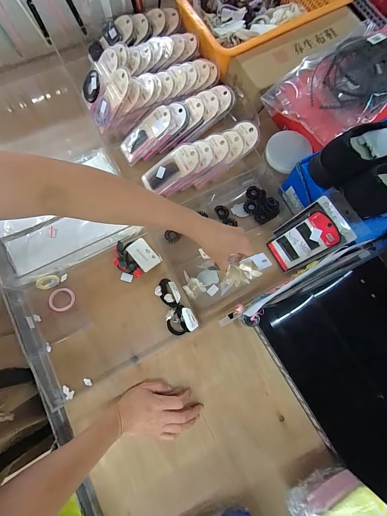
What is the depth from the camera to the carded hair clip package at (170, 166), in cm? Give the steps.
Opposite edges: (147, 189), (196, 150)
Physical span across the view ~ 13.7 cm
Apparent span = sqrt((196 - 147)**2 + (189 - 150)**2) = 63 px
Focal length ~ 250 px
Distance = focal length * physical span / apparent span = 250 * 13.7 / 63 = 54.4 cm
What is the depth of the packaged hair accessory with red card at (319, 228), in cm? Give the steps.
Opposite edges: (275, 259), (352, 209)
Physical span across the view ~ 18.0 cm
Apparent span = sqrt((352 - 275)**2 + (259 - 209)**2) = 92 px
Distance = focal length * physical span / apparent span = 250 * 18.0 / 92 = 48.9 cm
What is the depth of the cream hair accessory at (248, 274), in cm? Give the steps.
Opposite edges: (220, 285), (271, 263)
Physical span across the view ~ 9.7 cm
Apparent span = sqrt((271 - 220)**2 + (285 - 263)**2) = 56 px
Distance = focal length * physical span / apparent span = 250 * 9.7 / 56 = 43.3 cm
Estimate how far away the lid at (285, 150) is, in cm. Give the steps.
Opposite edges: (268, 165), (303, 135)
Physical span across the view ~ 9.6 cm
Apparent span = sqrt((303 - 268)**2 + (165 - 135)**2) = 46 px
Distance = focal length * physical span / apparent span = 250 * 9.6 / 46 = 52.2 cm
